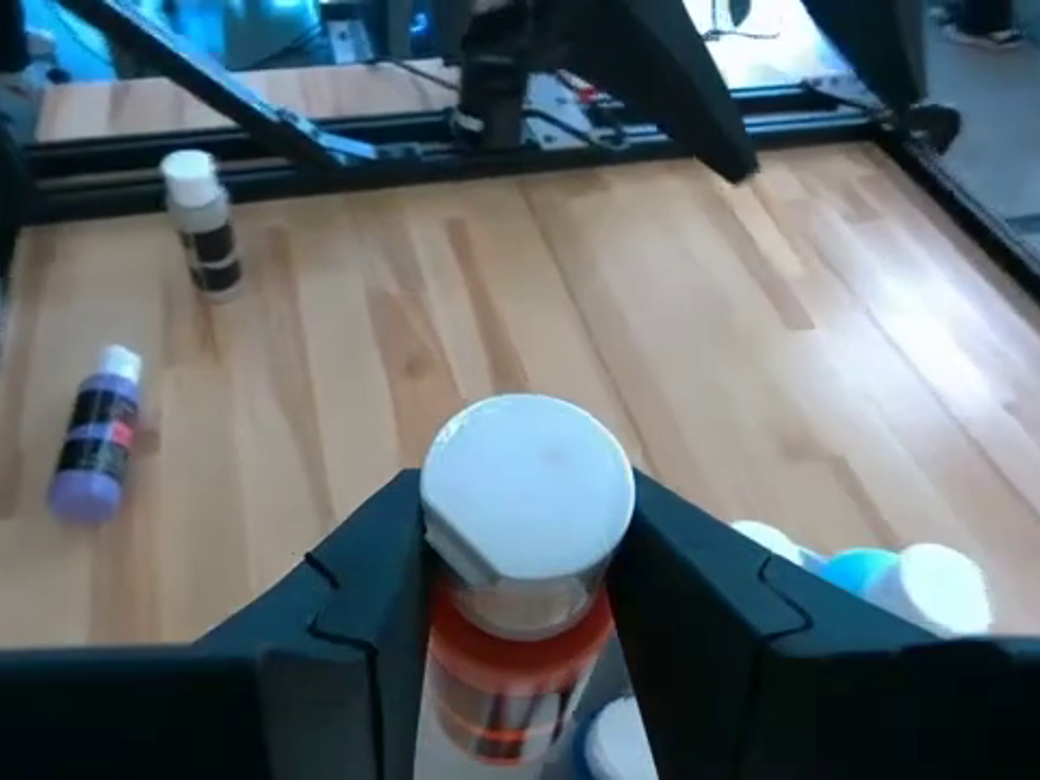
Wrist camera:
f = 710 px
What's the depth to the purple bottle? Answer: ~35.3cm
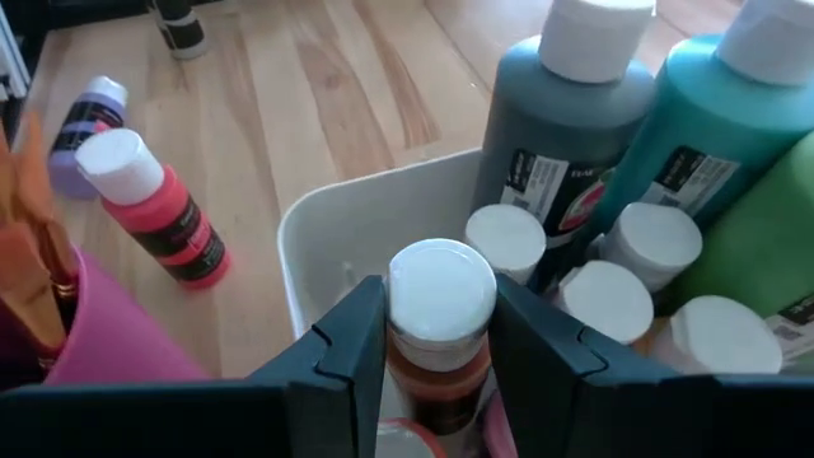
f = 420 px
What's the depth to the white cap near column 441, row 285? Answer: ~9.6cm
